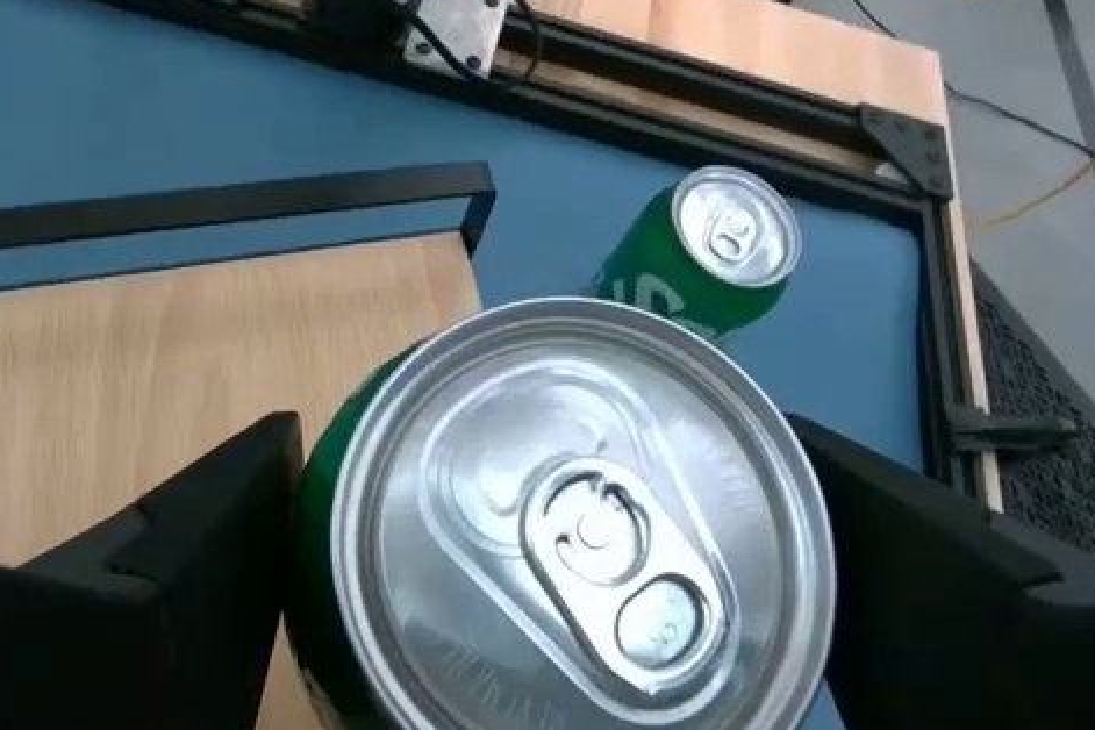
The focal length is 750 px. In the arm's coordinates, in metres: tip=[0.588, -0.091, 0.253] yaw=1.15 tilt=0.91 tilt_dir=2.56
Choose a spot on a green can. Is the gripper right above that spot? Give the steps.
Green can: at (566, 528)
Where the gripper would land: (540, 448)
Offset right in the image ≈ -0.003 m
Offset up in the image ≈ -0.017 m
Image right, in the arm's axes = (cos(yaw), sin(yaw)) = (cos(1.15), sin(1.15)) = (0.408, 0.913)
Image up, in the arm's axes = (-sin(yaw), cos(yaw)) = (-0.913, 0.408)
Move = offset right × image right + offset up × image up = -0.003 × (0.408, 0.913) + (-0.017) × (-0.913, 0.408) = (0.014, -0.010) m
Goal = tip + move = (0.588, -0.091) + (0.014, -0.010) = (0.602, -0.101) m
Distance to move = √(0.014² + (-0.010)²) = 0.017 m
Lined up (within 0.02 m)? 0.017 < 0.02, so yes
